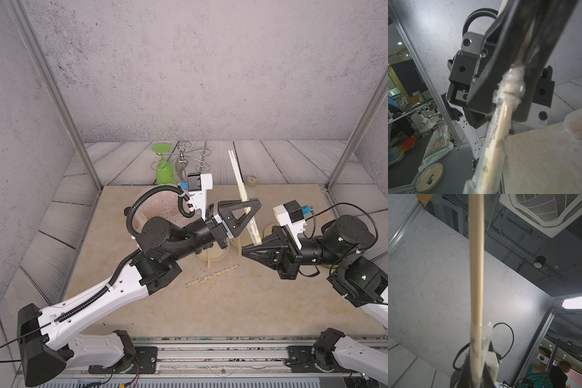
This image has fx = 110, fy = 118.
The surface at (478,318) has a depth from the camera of 7 centimetres.
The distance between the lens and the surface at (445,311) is 62 centimetres.
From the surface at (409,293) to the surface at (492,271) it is 52 centimetres.
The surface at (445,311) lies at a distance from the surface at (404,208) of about 58 centimetres.
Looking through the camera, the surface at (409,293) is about 59 centimetres away.
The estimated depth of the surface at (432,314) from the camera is 60 centimetres.
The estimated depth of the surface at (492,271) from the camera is 70 centimetres.
